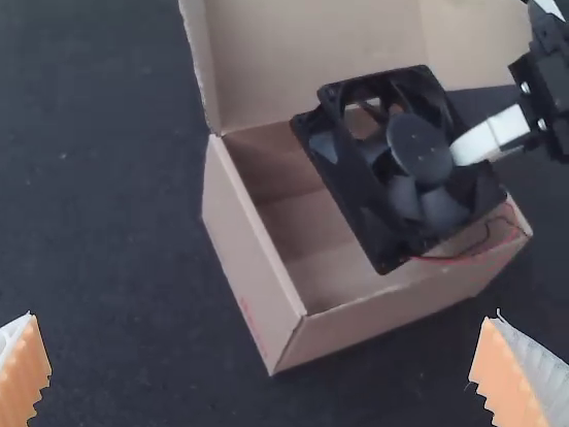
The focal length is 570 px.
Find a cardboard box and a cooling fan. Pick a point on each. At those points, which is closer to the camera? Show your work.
Cardboard box: at (270, 41), depth ≈ 32.5 cm
Cooling fan: at (394, 178), depth ≈ 27.1 cm
Comparison: 27.1 < 32.5
Answer: cooling fan
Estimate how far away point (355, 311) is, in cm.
29.8
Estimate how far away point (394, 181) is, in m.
0.271
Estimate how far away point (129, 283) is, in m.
0.369
